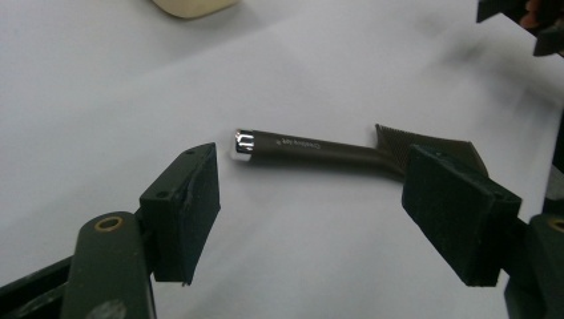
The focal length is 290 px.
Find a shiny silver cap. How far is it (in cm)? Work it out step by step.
Position in the image: (241, 149)
Edges: (242, 129), (242, 160)
Size in the image = 160 − 129 = 31 px
Physical size ≈ 1.8 cm
Depth = focal length × physical size / size in the image = 290 × 1.8 / 31 = 16.8 cm
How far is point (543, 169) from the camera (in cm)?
27.5
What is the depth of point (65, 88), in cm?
16.7
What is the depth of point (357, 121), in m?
0.229
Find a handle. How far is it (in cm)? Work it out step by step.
Position in the image: (261, 146)
Edges: (317, 165), (319, 141)
Size in the image = √((319 − 317)² + (165 − 141)²) = 24 px
Physical size ≈ 1.5 cm
Depth = focal length × physical size / size in the image = 290 × 1.5 / 24 = 18.1 cm
